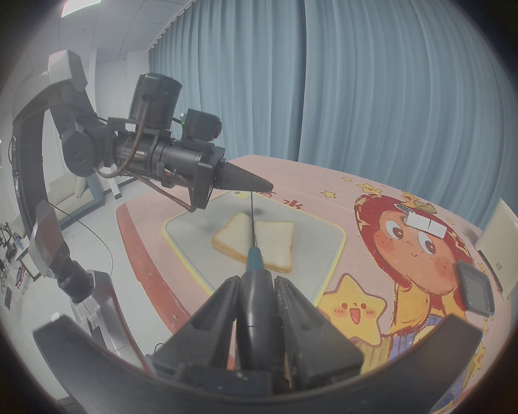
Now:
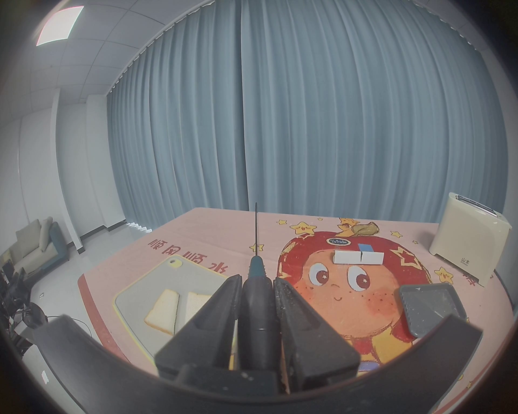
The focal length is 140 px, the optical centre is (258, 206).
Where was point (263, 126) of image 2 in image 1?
[326, 84]
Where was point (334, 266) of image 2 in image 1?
[406, 227]
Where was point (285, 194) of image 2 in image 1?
[338, 160]
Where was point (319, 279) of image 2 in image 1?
[396, 233]
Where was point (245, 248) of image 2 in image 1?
[317, 193]
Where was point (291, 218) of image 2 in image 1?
[355, 178]
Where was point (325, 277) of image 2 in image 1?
[400, 234]
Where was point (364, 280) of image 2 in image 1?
[431, 247]
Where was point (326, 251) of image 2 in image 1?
[396, 213]
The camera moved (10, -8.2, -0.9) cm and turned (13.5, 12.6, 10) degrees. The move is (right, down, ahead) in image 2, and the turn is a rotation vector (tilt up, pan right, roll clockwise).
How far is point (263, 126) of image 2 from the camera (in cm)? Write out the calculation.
In image 1: (326, 84)
Lens distortion: too large to triangulate
Estimated depth ≈ 90.8 cm
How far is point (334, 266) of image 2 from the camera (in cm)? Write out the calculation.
In image 1: (406, 227)
Lens distortion: too large to triangulate
Estimated depth ≈ 26.6 cm
